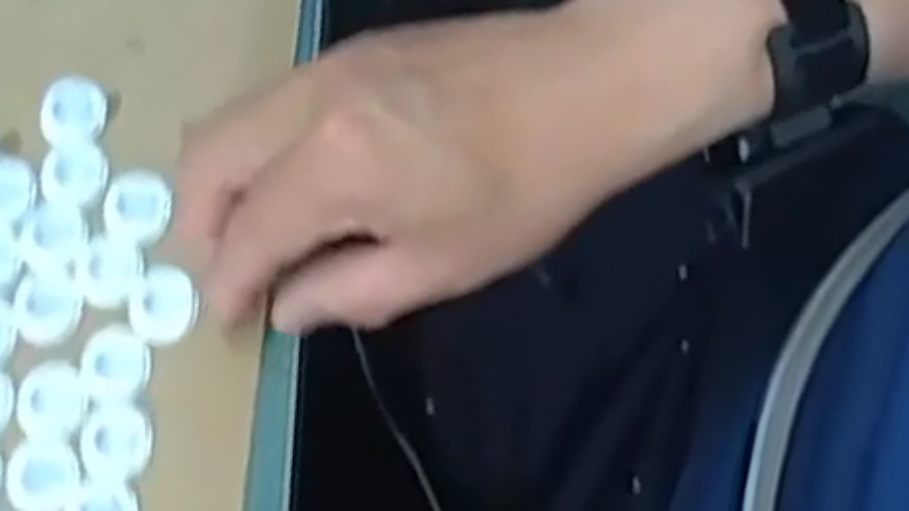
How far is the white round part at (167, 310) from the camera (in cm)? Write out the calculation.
Opposite edges: (162, 265), (162, 345)
Actual span: about 2.7 cm
Apparent span = 345 - 265 = 80 px
Focal length: about 1190 px
Distance = focal length * actual span / apparent span = 1190 * 2.7 / 80 = 40.2 cm
